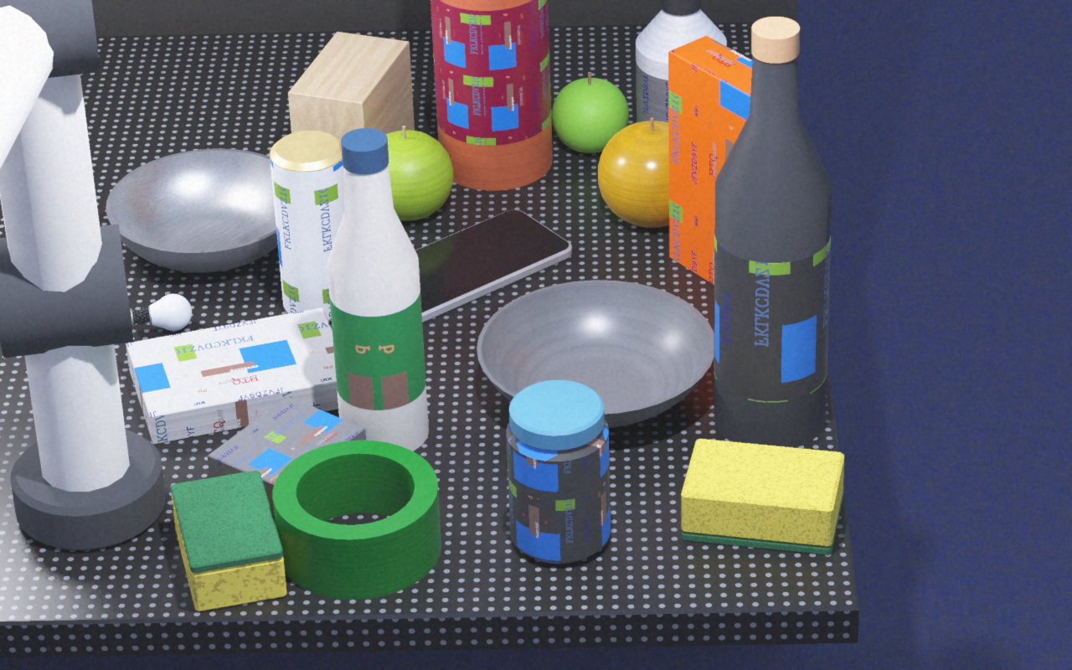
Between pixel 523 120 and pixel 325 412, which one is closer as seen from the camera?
pixel 325 412

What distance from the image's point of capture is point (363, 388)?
2.051 meters

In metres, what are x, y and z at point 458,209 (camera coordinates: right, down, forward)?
(-0.059, -0.095, 2.344)

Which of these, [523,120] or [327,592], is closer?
[327,592]

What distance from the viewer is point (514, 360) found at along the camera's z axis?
7.048ft

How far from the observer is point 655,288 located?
2.174 meters

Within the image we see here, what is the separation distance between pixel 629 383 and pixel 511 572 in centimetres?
21.8

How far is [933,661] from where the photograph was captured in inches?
115.45

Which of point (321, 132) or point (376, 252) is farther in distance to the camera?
point (321, 132)

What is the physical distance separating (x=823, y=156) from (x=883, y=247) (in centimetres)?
21.4

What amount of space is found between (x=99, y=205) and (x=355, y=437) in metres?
0.409

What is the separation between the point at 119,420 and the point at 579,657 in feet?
3.400

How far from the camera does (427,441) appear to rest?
209.7 cm

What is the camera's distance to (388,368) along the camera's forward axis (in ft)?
6.700

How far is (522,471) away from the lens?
1.945 m

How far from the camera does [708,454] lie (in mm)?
2011

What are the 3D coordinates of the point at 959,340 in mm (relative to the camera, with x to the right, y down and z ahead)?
(463, 6, 3378)

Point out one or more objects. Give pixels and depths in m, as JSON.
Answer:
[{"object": "sponge", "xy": [763, 497], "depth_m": 1.972}, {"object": "bulb", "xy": [165, 313], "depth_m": 2.202}]
